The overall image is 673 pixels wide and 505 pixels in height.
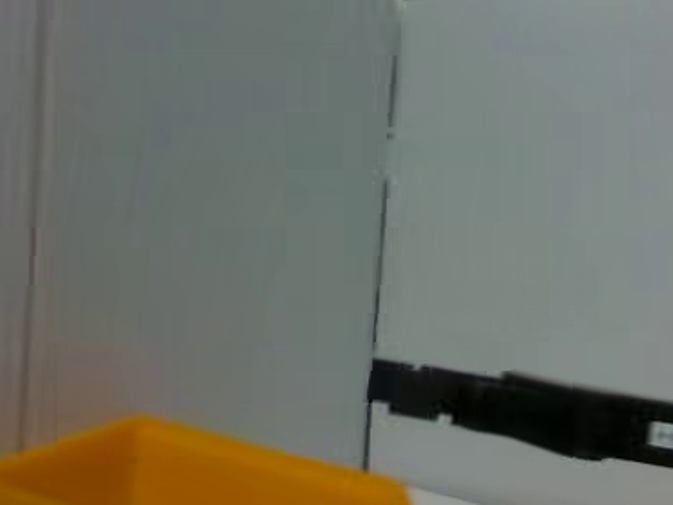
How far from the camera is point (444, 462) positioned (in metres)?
0.941

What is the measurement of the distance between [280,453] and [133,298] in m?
0.131

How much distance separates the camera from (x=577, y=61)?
33.48 inches

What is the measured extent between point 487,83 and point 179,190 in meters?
0.316

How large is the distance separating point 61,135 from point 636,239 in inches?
18.43

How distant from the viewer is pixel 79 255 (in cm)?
60.3

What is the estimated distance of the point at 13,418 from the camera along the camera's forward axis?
57.8cm

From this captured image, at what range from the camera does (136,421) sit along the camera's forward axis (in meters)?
0.650

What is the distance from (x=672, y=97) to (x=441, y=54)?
18.2 centimetres

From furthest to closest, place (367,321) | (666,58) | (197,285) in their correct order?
(367,321), (666,58), (197,285)

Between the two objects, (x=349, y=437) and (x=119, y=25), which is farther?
(x=349, y=437)

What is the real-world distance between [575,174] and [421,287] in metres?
0.160

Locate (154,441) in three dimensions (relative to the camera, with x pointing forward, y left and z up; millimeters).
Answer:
(644, 107, -111)

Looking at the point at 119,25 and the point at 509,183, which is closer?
the point at 119,25

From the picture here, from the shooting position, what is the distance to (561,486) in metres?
0.902

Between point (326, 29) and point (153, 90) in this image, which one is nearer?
point (153, 90)

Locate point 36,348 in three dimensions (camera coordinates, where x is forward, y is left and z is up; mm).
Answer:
(586, 162, -52)

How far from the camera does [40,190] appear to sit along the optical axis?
0.568m

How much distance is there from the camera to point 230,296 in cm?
74.5

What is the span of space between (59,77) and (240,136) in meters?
0.177

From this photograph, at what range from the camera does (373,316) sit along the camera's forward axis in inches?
37.18

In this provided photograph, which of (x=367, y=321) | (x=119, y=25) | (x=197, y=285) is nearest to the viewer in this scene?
(x=119, y=25)

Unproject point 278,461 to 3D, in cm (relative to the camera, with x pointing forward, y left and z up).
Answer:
(60.8, 3.2, -11.5)
